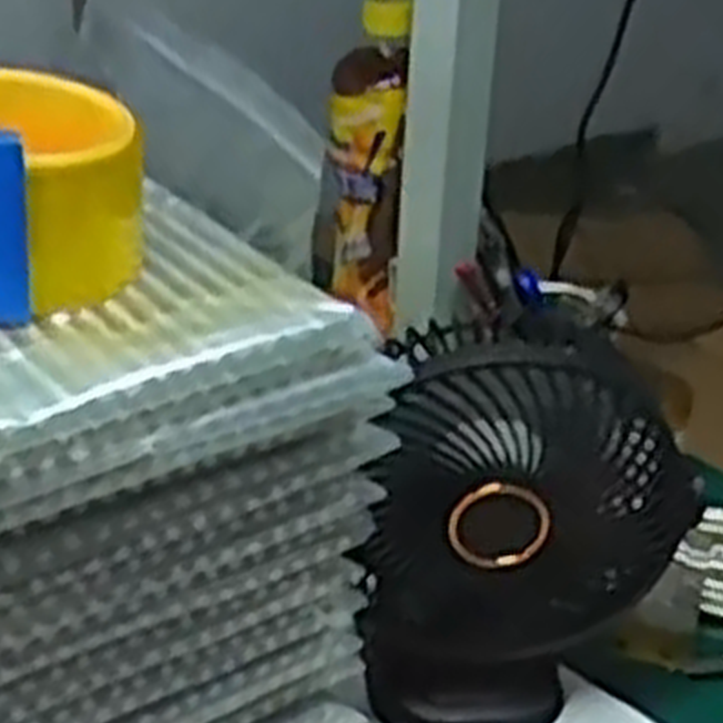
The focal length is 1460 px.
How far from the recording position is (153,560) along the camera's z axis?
478 mm

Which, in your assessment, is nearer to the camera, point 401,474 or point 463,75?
point 401,474

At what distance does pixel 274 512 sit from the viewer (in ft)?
1.656

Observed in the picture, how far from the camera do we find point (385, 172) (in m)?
0.878

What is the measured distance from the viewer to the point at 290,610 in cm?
53.2

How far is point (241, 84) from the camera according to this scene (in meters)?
0.689

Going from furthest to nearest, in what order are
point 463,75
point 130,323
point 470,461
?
point 463,75, point 470,461, point 130,323

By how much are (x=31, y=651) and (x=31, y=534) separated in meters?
0.042

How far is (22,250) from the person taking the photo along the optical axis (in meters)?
0.455

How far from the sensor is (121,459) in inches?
17.36

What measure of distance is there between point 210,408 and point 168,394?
0.65 inches

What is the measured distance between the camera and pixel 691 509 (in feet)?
1.944

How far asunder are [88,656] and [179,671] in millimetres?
41

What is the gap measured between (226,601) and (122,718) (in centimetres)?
5.5

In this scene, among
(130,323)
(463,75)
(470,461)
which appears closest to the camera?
(130,323)

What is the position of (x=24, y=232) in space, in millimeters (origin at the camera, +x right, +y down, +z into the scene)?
(-102, -39, 452)

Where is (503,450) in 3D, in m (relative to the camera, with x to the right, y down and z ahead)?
(0.057, 0.036, 0.579)

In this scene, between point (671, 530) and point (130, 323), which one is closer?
point (130, 323)

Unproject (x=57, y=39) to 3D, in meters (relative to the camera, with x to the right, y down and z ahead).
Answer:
(-0.204, -0.215, 1.012)

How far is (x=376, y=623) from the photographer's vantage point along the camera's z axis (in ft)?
2.063

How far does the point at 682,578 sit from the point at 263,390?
0.273 metres

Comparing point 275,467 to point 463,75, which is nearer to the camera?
point 275,467

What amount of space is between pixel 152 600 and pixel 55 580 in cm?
4.3
